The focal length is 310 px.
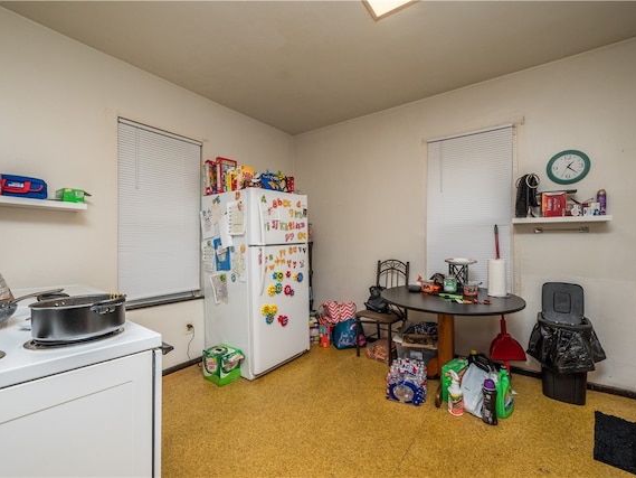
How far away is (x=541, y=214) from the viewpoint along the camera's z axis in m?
2.57

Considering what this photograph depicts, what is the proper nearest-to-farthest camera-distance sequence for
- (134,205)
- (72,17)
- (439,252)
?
(72,17) < (134,205) < (439,252)

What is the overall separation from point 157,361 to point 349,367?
2.17 m

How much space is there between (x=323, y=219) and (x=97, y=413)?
10.8 ft

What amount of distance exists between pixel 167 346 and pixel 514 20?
2.90 m

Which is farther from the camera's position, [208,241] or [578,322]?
[208,241]

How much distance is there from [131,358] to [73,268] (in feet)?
5.67

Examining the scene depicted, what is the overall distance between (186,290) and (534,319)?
10.7 feet

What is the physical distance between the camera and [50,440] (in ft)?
2.98

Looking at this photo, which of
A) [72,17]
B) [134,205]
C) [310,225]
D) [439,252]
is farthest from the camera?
[310,225]

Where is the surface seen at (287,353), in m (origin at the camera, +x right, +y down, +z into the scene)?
(-0.30, 1.12, 3.01)

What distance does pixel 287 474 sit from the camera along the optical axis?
1631mm

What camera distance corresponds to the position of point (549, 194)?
2.51 meters

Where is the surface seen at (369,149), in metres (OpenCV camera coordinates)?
(0.62, -1.07, 3.66)

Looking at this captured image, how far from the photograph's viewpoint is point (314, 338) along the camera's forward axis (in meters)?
3.58

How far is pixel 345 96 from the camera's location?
126 inches

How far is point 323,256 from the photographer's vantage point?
4078 millimetres

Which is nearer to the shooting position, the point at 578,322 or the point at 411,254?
the point at 578,322

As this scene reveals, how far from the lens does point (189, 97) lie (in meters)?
3.06

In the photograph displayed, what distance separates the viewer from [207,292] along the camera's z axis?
308cm

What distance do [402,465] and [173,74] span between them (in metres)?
3.42

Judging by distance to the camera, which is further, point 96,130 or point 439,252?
point 439,252

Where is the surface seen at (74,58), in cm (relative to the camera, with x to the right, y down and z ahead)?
(-183, -135, 231)
